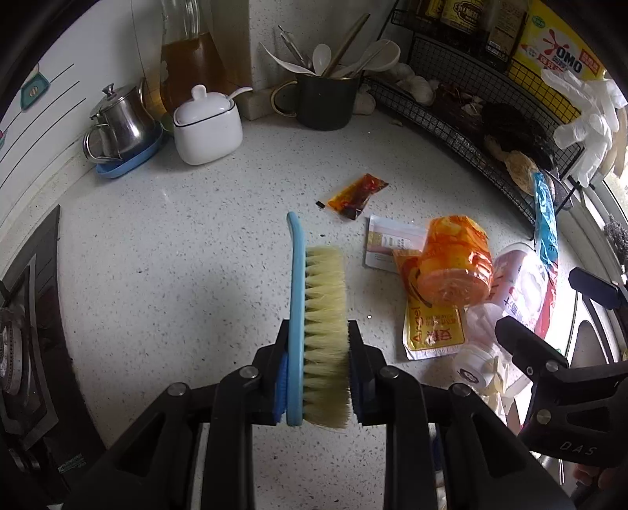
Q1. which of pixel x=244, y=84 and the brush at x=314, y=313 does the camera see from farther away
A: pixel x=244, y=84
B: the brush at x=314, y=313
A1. A

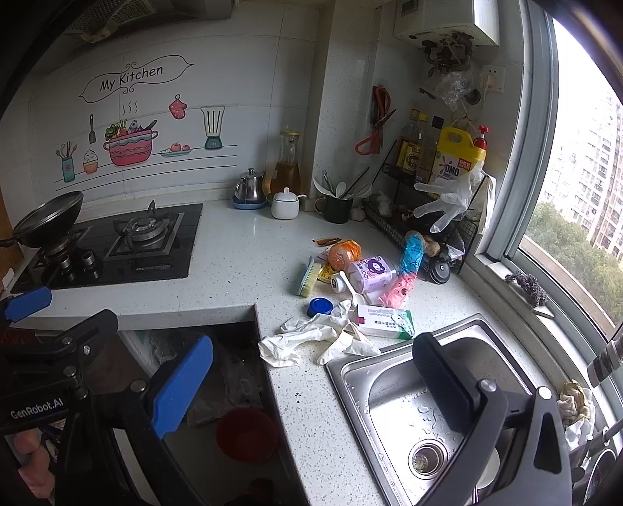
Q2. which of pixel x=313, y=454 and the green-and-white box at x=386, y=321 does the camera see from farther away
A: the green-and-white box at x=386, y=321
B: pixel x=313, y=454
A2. A

